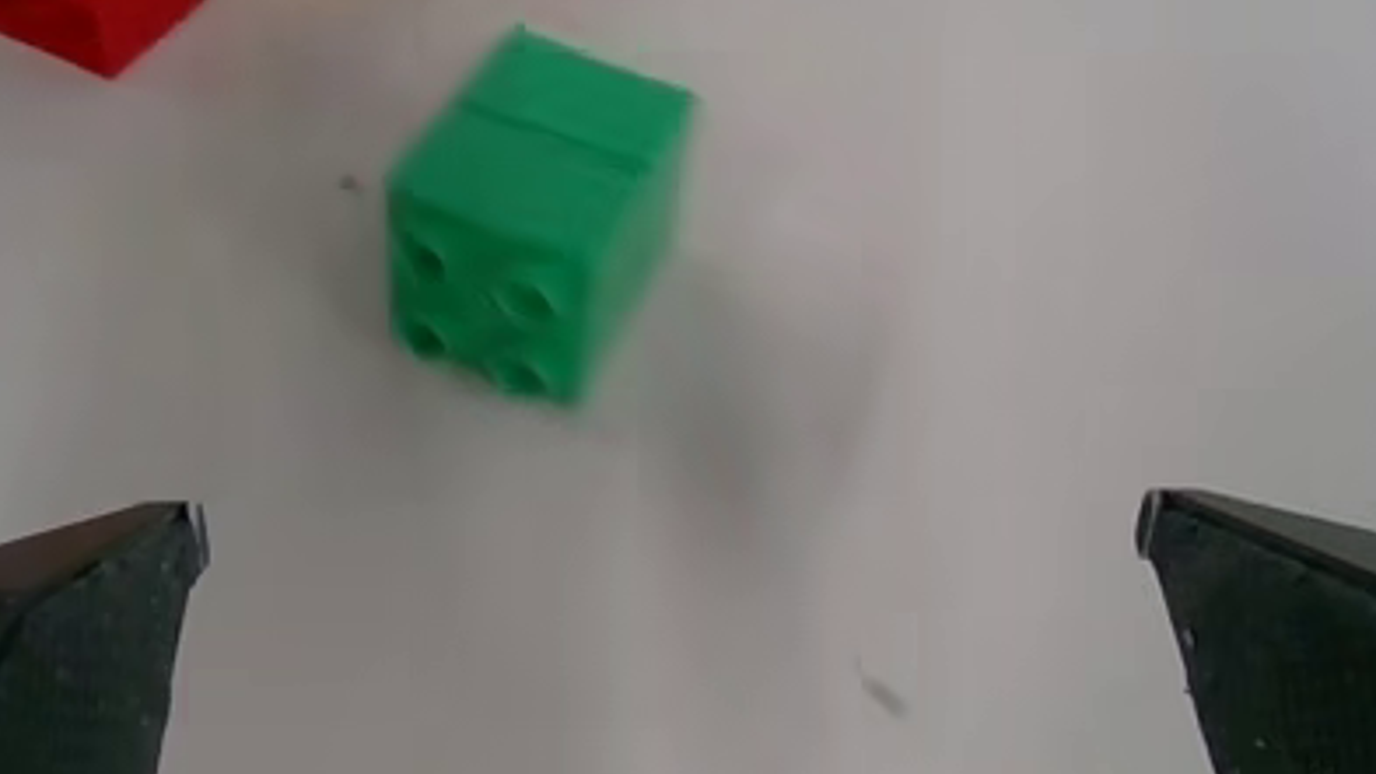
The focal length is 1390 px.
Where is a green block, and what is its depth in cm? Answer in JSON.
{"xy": [533, 201], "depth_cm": 18.5}
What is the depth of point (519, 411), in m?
0.200
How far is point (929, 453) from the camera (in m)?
0.203
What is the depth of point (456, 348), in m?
0.199
